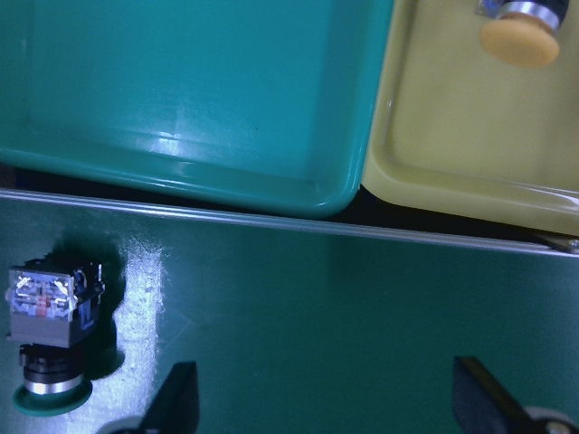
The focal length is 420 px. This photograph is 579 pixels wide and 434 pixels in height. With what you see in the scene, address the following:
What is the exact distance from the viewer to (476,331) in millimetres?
218

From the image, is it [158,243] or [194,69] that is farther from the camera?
[194,69]

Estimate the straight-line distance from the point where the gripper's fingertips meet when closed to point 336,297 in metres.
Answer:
0.06

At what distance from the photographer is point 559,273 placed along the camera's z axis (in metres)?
0.21

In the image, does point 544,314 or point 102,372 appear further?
point 102,372

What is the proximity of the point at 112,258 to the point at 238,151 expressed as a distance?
10.2 centimetres

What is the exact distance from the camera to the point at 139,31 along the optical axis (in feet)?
0.89

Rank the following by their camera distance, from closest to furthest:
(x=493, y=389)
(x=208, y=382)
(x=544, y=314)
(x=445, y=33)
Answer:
(x=493, y=389), (x=544, y=314), (x=208, y=382), (x=445, y=33)

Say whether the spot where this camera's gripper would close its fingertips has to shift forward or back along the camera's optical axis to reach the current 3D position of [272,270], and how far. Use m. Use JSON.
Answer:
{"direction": "forward", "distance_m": 0.061}

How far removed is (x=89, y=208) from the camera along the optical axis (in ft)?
0.73

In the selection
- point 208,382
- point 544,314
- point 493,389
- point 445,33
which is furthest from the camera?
point 445,33

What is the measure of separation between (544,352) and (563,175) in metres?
0.12

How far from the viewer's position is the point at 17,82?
0.28 metres

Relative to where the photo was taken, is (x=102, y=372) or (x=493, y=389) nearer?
(x=493, y=389)

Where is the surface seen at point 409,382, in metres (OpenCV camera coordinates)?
(0.063, 0.088, 0.225)

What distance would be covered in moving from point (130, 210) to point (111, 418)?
123mm

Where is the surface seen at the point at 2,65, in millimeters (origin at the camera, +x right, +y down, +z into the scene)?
(-184, -97, 266)

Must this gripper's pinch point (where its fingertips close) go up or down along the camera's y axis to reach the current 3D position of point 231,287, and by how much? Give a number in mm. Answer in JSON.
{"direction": "up", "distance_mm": 20}

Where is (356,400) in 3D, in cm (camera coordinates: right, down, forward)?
(3.6, 10.0, 22.9)

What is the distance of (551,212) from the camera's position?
0.24m

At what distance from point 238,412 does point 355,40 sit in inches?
8.86

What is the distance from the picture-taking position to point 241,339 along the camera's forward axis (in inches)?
9.02

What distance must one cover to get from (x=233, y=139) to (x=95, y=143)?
95 mm

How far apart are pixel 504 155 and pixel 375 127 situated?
3.53 inches

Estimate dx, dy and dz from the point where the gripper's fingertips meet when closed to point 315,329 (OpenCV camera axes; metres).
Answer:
(0.001, 0.002, 0.064)

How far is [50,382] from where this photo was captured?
21.5 cm

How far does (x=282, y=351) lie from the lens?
0.23 metres
